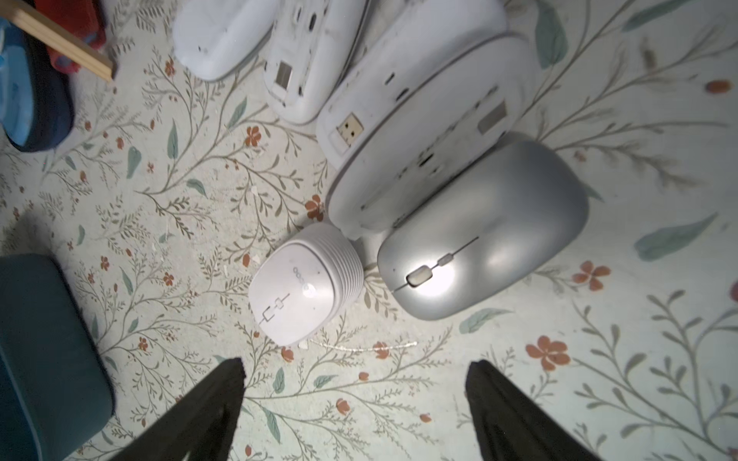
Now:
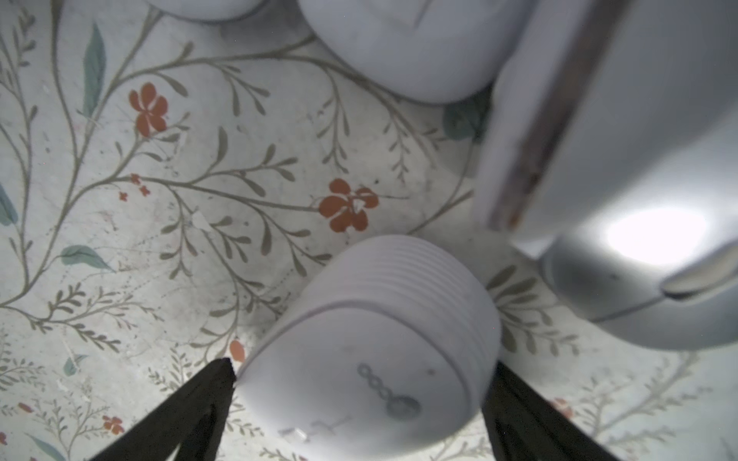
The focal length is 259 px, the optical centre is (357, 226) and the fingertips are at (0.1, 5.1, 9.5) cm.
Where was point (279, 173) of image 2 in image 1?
[294, 183]
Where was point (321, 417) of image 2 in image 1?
[279, 295]
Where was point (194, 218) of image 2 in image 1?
[252, 187]
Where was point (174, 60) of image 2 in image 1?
[270, 122]
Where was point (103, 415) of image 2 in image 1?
[166, 271]
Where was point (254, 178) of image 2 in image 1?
[283, 181]
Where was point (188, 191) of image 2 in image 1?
[254, 175]
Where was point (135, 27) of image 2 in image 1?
[260, 104]
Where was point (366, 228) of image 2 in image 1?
[321, 221]
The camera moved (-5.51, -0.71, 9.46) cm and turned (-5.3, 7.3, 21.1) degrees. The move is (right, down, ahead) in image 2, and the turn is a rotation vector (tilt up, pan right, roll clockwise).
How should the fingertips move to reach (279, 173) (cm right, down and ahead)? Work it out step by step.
In image 1: (294, 183)
Lens distortion: small
Without the rotation = (294, 183) rotated by (5.3, -7.3, -21.1) degrees = (240, 190)
Shift in x = 240 - 279 = -39 px
Pixels from centre = 240 - 357 = -117 px
Depth = (focal length × move right - pixels from centre × move ahead) / shift = (259 × (-5.51) - (-117) × 9.46) / (-39) = (-1427.09 - (-1106.82)) / (-39) = -320.27 / (-39) = 8.2 cm
Right of the camera ≈ -2.5 cm
Down from the camera ≈ -1.5 cm
Offset = (right, down, depth) - fingertips = (-2.5, -1.5, 8.2) - (0.1, 5.1, 9.5) = (-2.6, -6.6, -1.3) cm
Between the fingers? no
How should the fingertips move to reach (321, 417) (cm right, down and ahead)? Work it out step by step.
In image 1: (279, 295)
Lens distortion: small
Without the rotation = (279, 295) rotated by (5.3, -7.3, -21.1) degrees = (271, 302)
Shift in y = 302 - 417 = -115 px
Pixels from centre = 302 - 226 = 76 px
Depth = (focal length × move down - pixels from centre × move ahead) / shift = (259 × (-0.71) - 76 × 9.46) / (-115) = (-183.89 - 718.96) / (-115) = -902.85 / (-115) = 7.9 cm
Right of the camera ≈ -1.1 cm
Down from the camera ≈ 5.4 cm
Offset = (right, down, depth) - fingertips = (-1.1, 5.4, 7.9) - (0.1, 5.1, 9.5) = (-1.2, 0.3, -1.6) cm
Between the fingers? yes
